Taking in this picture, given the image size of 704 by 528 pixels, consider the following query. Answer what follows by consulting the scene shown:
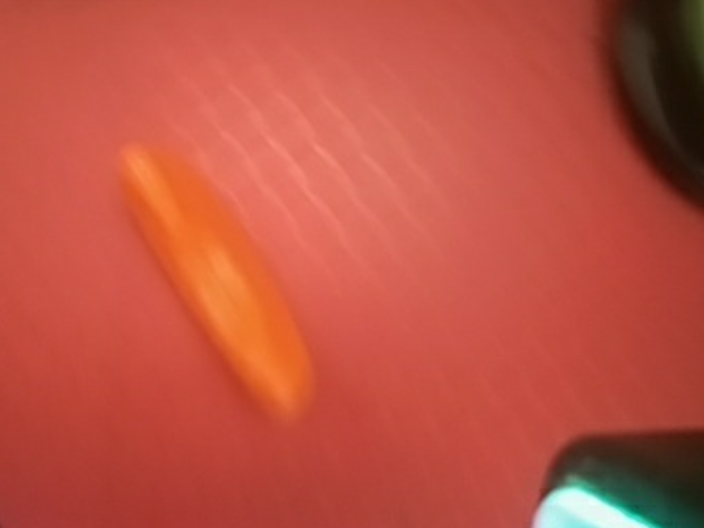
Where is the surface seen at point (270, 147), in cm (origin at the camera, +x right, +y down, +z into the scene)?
(-2.0, -2.9, 16.8)

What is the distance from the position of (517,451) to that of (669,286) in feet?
0.194

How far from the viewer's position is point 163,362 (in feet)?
0.527

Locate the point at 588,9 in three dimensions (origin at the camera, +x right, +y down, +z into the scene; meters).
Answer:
(0.061, -0.066, 0.184)

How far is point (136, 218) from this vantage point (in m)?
0.153

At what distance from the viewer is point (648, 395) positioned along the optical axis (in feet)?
0.598

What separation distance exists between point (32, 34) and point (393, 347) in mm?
116

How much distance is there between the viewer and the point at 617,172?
0.184 meters

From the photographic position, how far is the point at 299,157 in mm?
169

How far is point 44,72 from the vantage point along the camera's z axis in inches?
6.29

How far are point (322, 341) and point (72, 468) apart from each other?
67 mm

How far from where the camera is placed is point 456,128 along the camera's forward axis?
0.177m

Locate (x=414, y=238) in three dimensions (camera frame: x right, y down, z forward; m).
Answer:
(0.016, -0.006, 0.173)

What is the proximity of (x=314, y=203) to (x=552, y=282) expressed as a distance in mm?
64

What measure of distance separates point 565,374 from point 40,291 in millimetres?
131

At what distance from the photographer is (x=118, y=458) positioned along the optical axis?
0.518 ft

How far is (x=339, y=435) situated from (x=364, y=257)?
4.4 cm

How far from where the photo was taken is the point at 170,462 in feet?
0.526
